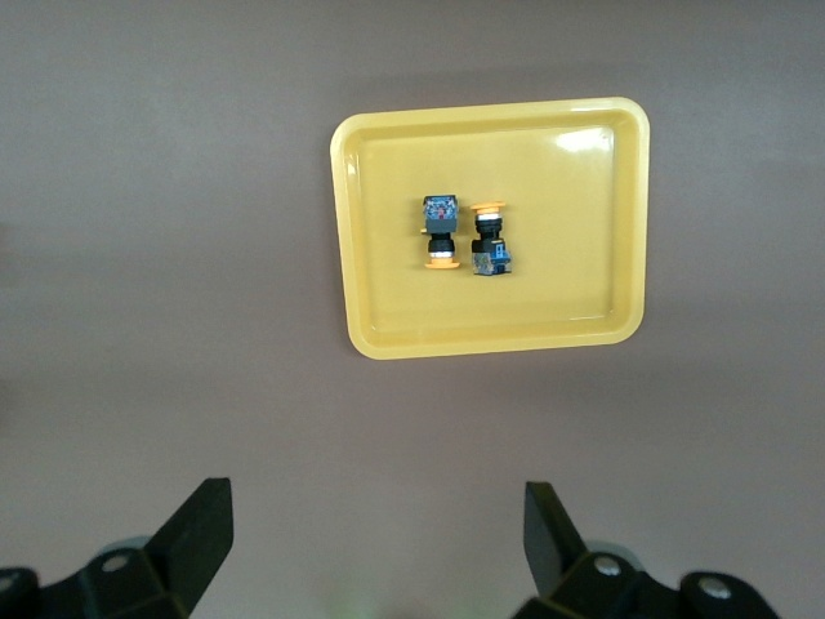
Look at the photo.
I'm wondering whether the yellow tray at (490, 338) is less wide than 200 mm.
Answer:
No
